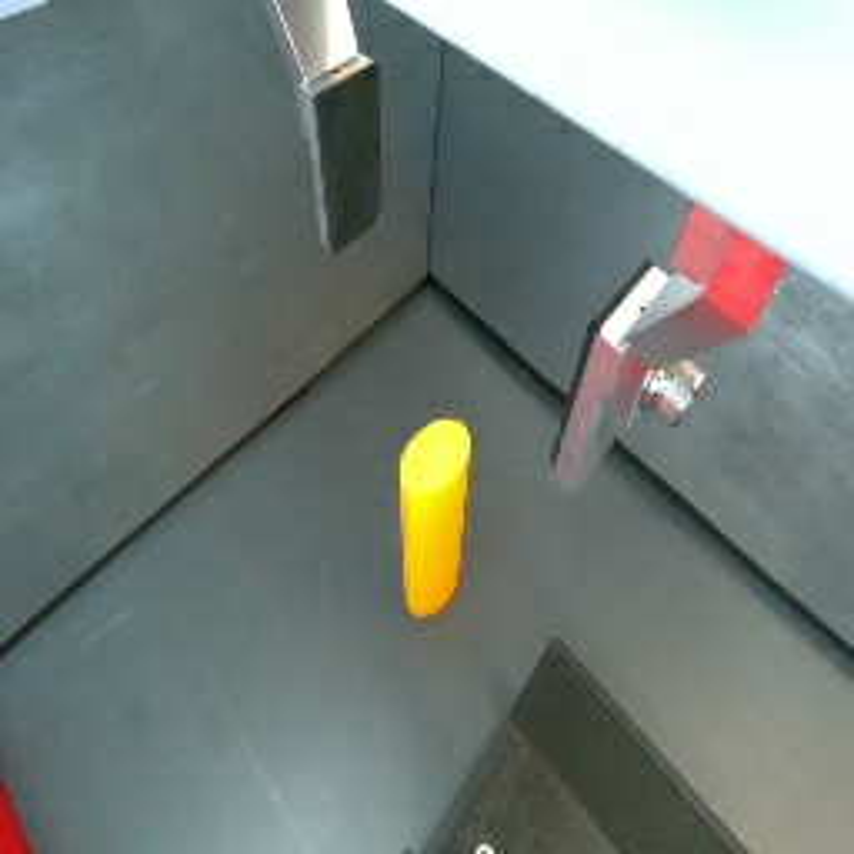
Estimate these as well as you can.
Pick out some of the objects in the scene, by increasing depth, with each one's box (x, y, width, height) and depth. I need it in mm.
1. yellow cylinder: [400, 420, 70, 197]; 220 mm
2. black plastic tray: [424, 640, 323, 214]; 246 mm

